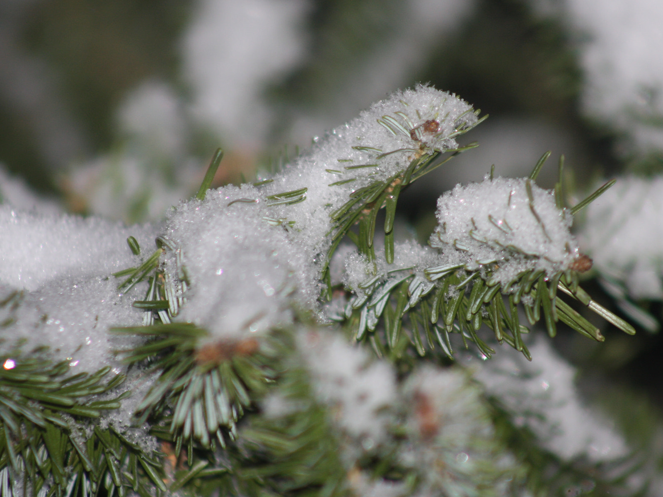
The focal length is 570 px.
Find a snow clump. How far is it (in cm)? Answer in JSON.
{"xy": [505, 229], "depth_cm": 16.1}
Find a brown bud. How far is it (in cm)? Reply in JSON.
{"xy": [225, 351], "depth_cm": 14.2}
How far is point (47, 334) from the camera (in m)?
0.157
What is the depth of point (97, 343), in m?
0.161
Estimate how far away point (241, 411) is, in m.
0.147
